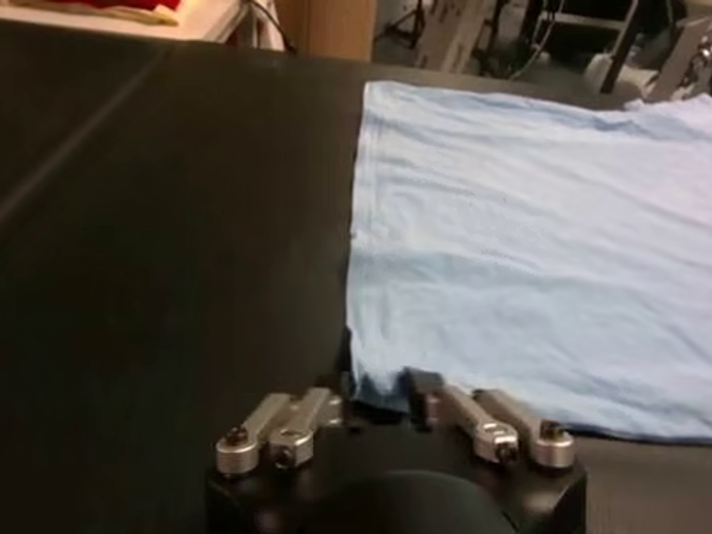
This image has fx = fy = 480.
**Question:** Please verify whether the lens is less than 660 millimetres from the spot at pixel (277, 99). (Y/N)
**Answer:** Y

**Question:** Camera distance of the spot at pixel (12, 288)? Roughly is fine. Write numbers in words.
**Answer:** two hundred fifty-nine millimetres

**Question:** Give me the depth of the spot at pixel (409, 144). Roughly is fine. Write numbers in words.
**Answer:** four hundred thirty-four millimetres

**Question:** Tell me the distance from the viewpoint to the spot at pixel (467, 171). Roughly is fine. Write numbers in words.
**Answer:** four hundred six millimetres

